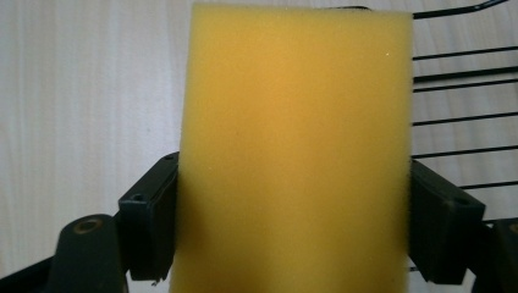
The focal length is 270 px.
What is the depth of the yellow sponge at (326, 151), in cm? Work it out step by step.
Actual size ≈ 6.7 cm
Endpoints: (181, 148), (408, 154)
Apparent size = √((408 - 181)² + (154 - 148)²) = 227 px
Depth = focal length × actual size / apparent size = 270 × 6.7 / 227 = 8.0 cm
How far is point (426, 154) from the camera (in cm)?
17.0
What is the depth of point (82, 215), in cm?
17.3
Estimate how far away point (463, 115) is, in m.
0.17
